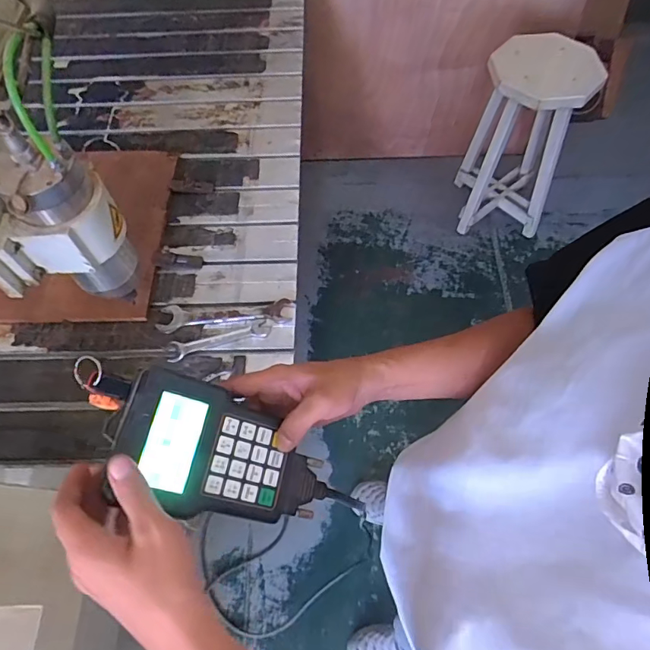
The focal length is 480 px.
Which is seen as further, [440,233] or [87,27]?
[440,233]

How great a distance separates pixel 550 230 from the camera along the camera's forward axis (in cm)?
197.2

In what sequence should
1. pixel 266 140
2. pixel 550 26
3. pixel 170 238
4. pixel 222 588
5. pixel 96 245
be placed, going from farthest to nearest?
pixel 550 26, pixel 222 588, pixel 266 140, pixel 170 238, pixel 96 245

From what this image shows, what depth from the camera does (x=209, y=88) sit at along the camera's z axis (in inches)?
48.52

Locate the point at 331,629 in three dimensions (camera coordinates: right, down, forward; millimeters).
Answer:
(18, 833, 1313)

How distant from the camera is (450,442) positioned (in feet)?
1.455

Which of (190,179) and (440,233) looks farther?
(440,233)

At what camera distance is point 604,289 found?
0.313 meters

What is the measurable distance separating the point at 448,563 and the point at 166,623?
0.217 m

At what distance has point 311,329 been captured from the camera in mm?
1751

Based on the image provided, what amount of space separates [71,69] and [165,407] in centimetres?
130.8

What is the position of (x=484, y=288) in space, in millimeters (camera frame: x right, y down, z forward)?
(601, -136, 1809)

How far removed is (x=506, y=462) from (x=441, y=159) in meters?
1.975

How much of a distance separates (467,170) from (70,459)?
5.762 ft

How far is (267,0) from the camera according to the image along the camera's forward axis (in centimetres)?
140.3

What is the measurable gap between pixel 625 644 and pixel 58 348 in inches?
36.90

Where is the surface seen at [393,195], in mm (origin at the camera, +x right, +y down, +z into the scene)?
(294, -554, 2050)

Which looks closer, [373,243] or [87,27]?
[87,27]

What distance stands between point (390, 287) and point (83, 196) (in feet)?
4.306

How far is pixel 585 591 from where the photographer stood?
25.0cm

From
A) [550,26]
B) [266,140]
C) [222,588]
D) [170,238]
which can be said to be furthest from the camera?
[550,26]

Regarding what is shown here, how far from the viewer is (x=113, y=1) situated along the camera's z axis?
1.455 metres

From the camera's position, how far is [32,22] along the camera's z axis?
51.9 centimetres
